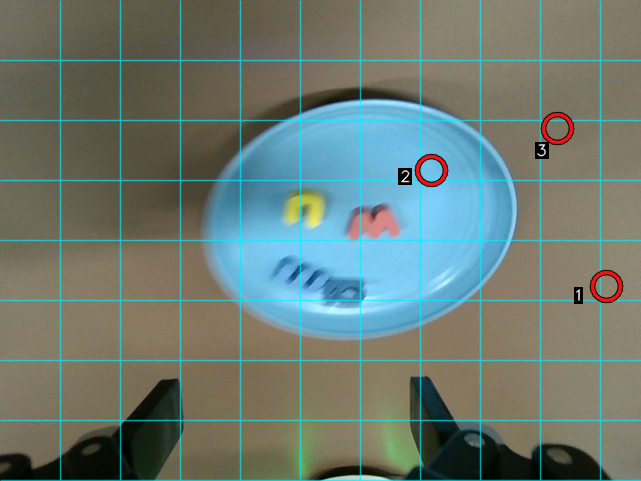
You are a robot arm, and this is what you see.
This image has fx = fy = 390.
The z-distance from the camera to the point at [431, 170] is 24cm.
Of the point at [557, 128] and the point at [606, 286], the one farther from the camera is the point at [606, 286].
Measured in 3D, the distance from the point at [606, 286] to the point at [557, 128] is 17cm.
